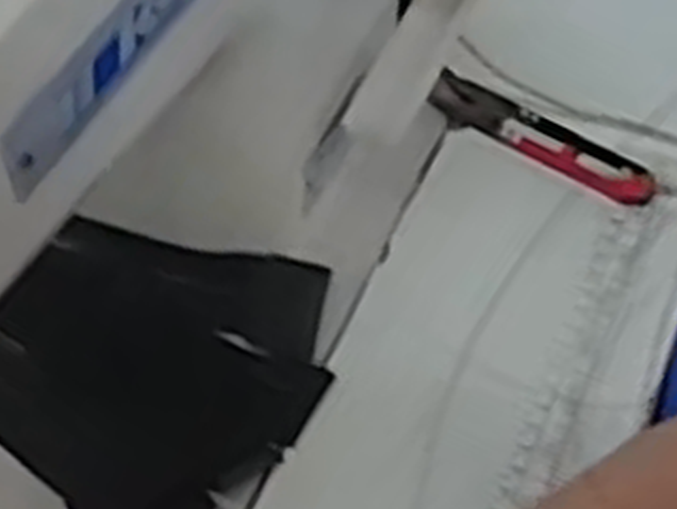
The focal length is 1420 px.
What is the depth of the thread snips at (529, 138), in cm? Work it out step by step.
Edge pixels: (432, 89), (654, 196)
Physical size ≈ 10.3 cm
Apparent size = sqrt((654 - 432)^2 + (196 - 89)^2) = 246 px
Distance = focal length * physical size / apparent size = 1420 * 10.3 / 246 = 59.5 cm
